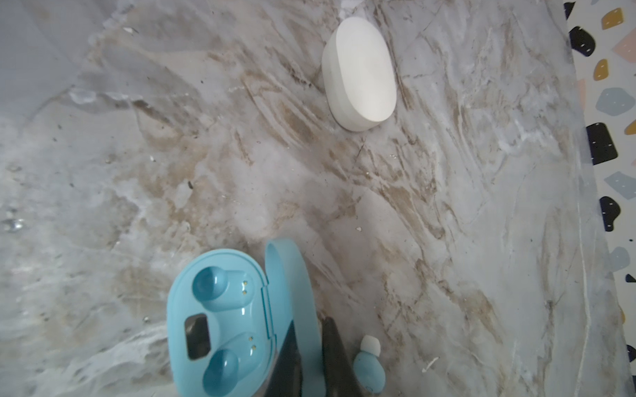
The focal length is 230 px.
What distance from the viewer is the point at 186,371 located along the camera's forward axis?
87mm

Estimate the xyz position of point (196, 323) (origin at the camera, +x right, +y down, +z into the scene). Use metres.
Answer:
(-0.048, 0.046, 0.092)

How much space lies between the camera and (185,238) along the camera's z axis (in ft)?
0.36

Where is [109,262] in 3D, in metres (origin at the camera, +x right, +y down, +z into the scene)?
(-0.088, 0.025, 0.096)

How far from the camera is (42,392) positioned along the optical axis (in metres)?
0.08

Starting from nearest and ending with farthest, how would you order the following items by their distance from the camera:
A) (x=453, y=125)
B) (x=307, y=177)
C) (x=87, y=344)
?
(x=87, y=344) → (x=307, y=177) → (x=453, y=125)

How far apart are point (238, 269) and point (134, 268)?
0.146 ft

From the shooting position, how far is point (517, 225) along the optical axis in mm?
246

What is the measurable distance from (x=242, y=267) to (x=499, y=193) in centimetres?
25.2

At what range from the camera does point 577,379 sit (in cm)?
27.6

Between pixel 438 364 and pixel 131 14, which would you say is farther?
pixel 438 364

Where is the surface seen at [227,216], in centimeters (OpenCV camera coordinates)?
(-4.6, 0.8, 11.9)

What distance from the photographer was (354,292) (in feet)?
0.49

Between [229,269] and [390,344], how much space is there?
0.12 metres

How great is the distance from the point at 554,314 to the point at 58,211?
1.381 feet

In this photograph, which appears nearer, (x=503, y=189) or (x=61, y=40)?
(x=61, y=40)

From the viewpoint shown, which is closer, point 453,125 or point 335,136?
point 335,136

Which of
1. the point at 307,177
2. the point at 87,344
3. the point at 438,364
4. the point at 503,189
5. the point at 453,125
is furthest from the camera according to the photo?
the point at 503,189

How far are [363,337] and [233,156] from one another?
0.13 m

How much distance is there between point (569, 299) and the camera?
0.28 metres

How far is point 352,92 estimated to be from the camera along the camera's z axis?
0.433ft

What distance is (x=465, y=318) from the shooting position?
0.20 meters

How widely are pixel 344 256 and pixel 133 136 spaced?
12.5 centimetres
